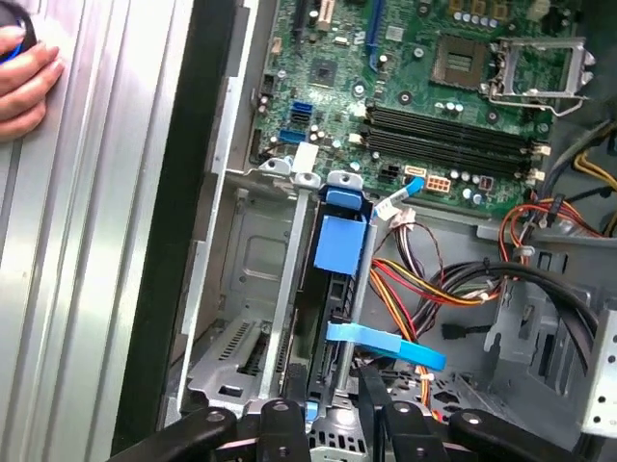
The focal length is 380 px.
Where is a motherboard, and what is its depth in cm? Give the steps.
Position in the image: (444, 91)
Edge pixels: (255, 108), (576, 108)
Size in the image = 576 - 255 = 321 px
Physical size: about 25.2 cm
Distance = focal length * physical size / size in the image = 380 * 25.2 / 321 = 29.8 cm
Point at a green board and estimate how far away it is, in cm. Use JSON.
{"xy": [410, 34], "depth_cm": 31.6}
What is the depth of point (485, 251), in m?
0.333
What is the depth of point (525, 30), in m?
0.311
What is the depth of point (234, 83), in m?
0.172
